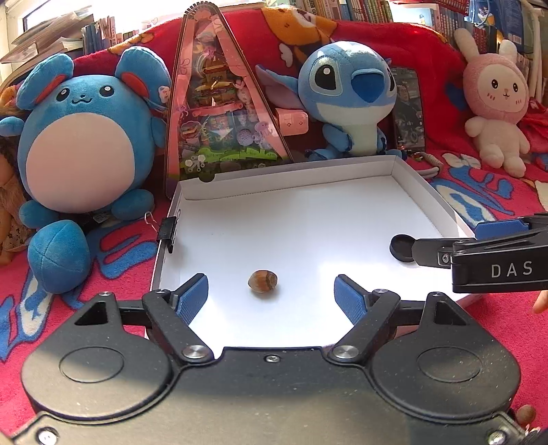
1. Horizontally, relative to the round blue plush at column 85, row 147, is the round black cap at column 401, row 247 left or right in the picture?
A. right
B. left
A. right
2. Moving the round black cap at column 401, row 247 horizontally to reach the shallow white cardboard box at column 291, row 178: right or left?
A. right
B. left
B. left
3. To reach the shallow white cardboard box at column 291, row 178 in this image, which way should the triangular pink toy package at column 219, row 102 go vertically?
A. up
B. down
B. down
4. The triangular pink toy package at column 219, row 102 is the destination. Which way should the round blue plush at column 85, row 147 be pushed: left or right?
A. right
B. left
A. right
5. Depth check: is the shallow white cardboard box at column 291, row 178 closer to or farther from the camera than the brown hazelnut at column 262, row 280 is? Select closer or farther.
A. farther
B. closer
A. farther
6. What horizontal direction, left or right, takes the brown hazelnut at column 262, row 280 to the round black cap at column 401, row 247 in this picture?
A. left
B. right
B. right
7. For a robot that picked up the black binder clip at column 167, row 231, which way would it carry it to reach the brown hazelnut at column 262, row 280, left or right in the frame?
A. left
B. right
B. right
